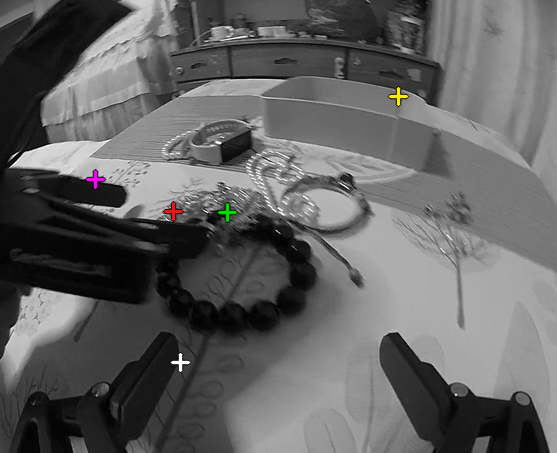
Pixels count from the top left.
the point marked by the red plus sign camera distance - 179mm
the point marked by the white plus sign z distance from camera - 109mm
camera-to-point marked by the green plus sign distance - 164mm
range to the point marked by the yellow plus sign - 288mm
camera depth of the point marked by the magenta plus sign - 252mm
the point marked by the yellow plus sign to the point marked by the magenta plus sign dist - 388mm
